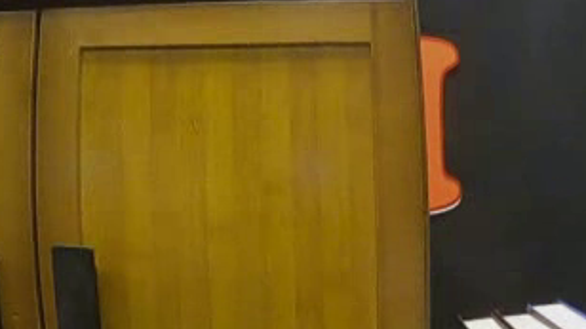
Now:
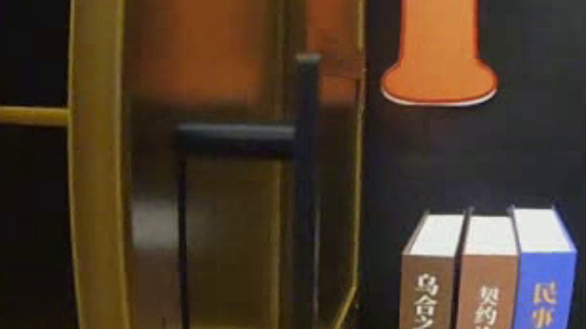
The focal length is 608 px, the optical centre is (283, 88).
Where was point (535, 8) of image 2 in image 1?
[495, 122]
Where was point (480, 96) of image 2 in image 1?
[448, 204]
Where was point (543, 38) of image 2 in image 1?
[503, 150]
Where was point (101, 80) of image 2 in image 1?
moved
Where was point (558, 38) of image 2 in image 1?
[514, 147]
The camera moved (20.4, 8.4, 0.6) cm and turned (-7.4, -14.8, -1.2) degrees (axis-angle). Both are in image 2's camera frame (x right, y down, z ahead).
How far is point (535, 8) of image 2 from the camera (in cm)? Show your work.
In image 1: (495, 122)
Lens distortion: too large to triangulate
Depth by eye ≈ 80.6 cm
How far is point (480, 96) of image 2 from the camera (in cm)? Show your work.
In image 1: (448, 204)
Lens distortion: too large to triangulate
Depth by eye ≈ 82.7 cm
